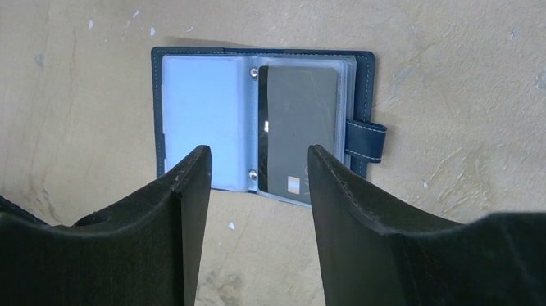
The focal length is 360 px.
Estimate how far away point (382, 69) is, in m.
0.208
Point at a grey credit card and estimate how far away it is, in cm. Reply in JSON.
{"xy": [302, 87], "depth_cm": 21.2}
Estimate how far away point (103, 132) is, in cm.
32.4
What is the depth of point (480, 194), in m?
0.195
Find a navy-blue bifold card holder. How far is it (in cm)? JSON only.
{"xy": [259, 103], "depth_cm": 23.1}
